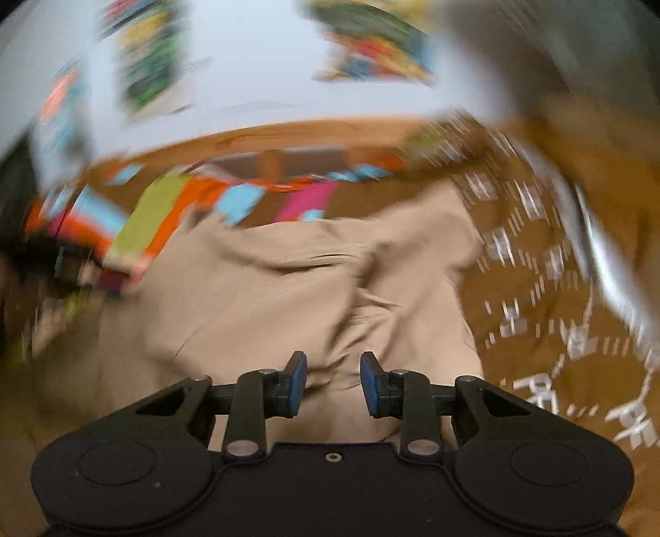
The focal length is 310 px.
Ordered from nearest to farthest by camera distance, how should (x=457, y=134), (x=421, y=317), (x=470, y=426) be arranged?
(x=470, y=426) → (x=421, y=317) → (x=457, y=134)

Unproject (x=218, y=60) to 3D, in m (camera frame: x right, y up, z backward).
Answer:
(-0.276, 0.541, -0.563)

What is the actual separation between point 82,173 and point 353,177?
71.3 cm

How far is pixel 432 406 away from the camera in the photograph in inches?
2.88

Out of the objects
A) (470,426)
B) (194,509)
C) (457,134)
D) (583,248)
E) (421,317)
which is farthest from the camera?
(457,134)

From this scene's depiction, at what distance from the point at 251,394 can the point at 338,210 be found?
0.401 meters

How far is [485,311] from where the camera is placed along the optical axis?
251 mm

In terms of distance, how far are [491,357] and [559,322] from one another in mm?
72

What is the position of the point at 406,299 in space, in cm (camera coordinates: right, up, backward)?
(5.8, -1.1, -24.2)

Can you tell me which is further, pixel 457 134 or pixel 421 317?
pixel 457 134

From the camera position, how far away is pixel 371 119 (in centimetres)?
52.0

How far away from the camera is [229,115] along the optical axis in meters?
0.636

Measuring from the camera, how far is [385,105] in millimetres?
558

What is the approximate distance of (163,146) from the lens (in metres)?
0.638

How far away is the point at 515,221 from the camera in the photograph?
29.5 centimetres

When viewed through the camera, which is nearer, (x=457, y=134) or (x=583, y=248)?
(x=583, y=248)

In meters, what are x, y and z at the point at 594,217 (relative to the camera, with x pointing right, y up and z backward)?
(0.322, 0.083, -0.272)

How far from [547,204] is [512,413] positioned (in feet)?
1.068

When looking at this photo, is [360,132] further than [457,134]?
Yes

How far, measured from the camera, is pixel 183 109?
2.107 ft

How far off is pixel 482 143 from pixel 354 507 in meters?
0.440

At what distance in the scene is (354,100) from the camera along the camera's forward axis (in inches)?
22.27

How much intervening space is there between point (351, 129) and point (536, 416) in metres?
0.580
